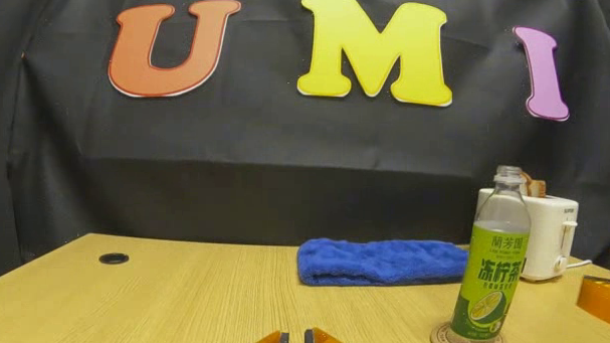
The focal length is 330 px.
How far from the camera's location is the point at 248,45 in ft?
2.037

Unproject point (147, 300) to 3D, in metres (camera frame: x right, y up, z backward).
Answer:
(-0.193, -0.174, -0.327)

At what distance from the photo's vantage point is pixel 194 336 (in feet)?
0.865

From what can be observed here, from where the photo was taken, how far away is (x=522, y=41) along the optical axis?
2.059 ft

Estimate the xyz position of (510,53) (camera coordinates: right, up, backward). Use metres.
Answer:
(0.511, 0.350, -0.637)

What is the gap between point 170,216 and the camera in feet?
1.986

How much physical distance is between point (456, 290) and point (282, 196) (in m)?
0.364

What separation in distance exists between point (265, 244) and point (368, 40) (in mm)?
531

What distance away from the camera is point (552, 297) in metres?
0.342

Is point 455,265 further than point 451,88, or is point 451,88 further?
point 451,88

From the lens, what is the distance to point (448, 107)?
0.627 metres

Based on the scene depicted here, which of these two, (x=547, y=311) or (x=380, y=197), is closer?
(x=547, y=311)

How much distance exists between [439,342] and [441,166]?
17.26 inches

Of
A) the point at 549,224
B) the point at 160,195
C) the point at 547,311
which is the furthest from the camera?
the point at 160,195

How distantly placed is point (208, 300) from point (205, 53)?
0.542m

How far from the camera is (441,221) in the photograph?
627mm

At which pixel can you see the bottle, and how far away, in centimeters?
[493,263], 23.7 centimeters

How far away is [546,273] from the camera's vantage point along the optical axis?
0.396 metres
